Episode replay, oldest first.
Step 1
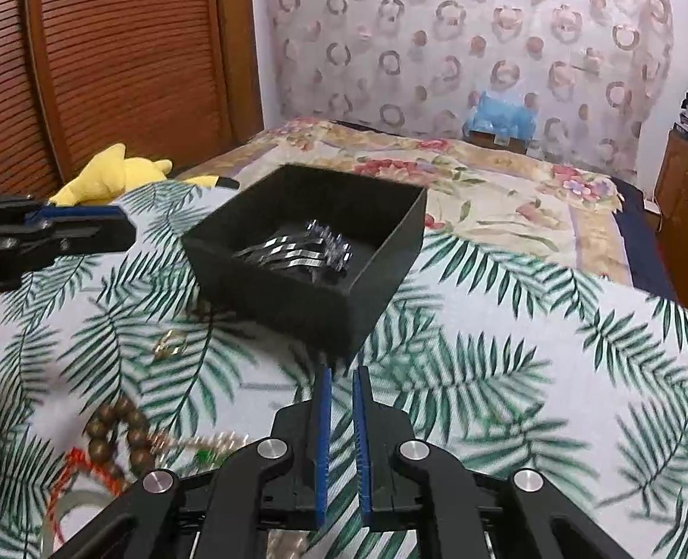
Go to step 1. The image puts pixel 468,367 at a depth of 205 mm.
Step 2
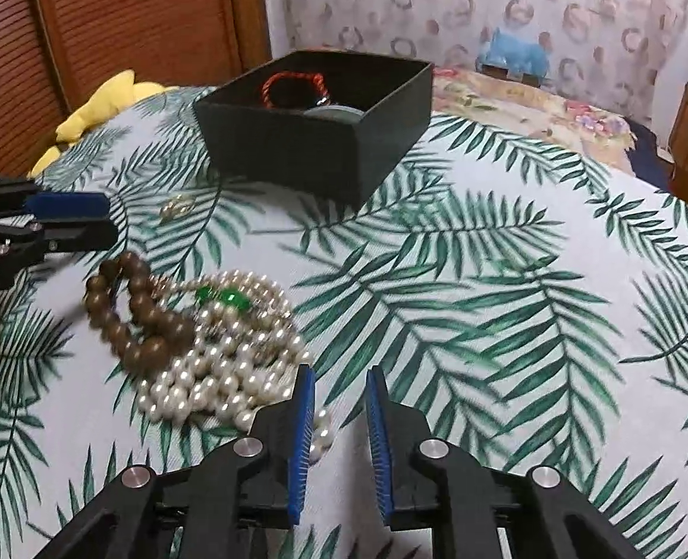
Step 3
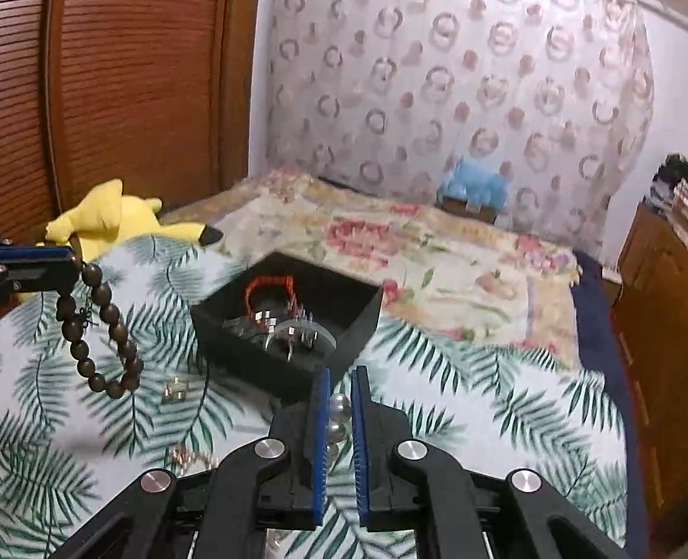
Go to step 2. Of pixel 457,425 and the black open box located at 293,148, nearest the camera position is pixel 457,425.
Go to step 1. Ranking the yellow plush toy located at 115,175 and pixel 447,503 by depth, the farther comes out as the yellow plush toy located at 115,175.
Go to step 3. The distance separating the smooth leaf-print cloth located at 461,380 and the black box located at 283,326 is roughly 175 mm.
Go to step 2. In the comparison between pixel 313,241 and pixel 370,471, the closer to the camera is pixel 370,471.
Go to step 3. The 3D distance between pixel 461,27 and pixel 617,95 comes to 929 mm.
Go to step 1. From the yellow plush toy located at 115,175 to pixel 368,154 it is 864 mm.
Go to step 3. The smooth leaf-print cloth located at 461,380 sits 326 mm from the camera.
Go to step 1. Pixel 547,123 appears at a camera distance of 1612 mm.
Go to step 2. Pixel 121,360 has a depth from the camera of 147 mm.
